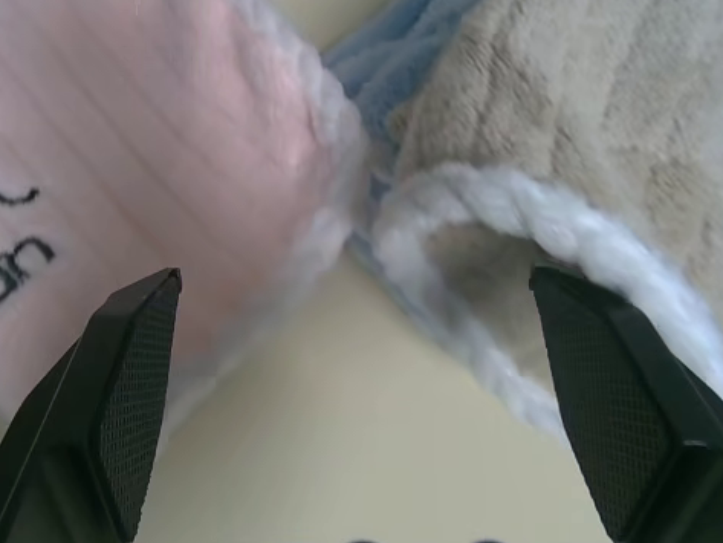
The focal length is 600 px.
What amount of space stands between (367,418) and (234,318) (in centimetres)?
5.6

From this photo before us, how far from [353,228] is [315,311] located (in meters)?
0.031

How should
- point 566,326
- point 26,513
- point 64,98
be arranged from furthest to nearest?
point 64,98 → point 566,326 → point 26,513

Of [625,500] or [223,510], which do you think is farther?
[223,510]

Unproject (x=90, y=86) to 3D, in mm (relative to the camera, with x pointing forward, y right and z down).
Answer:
(159, -75, -51)

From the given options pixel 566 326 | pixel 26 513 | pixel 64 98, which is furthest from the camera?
pixel 64 98

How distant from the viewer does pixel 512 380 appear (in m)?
0.163

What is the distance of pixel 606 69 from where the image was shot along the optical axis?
0.430 ft

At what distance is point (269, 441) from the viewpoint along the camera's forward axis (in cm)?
18.2

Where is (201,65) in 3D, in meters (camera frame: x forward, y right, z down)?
(0.167, -0.046, -0.059)

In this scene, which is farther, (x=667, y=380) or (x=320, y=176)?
(x=320, y=176)

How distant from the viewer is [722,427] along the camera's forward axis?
82mm

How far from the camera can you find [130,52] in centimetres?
16.3

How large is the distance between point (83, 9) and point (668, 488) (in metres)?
0.175

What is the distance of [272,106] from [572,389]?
0.109 meters

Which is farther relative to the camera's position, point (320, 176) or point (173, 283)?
point (320, 176)

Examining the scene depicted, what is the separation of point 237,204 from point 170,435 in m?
0.070

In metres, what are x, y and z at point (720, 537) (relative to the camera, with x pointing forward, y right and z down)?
(0.079, 0.044, 0.033)

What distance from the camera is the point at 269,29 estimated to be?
0.169 meters

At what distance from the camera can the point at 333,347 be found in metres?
0.191

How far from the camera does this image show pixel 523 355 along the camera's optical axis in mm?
160

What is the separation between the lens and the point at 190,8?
168mm

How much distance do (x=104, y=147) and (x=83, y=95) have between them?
1.6cm
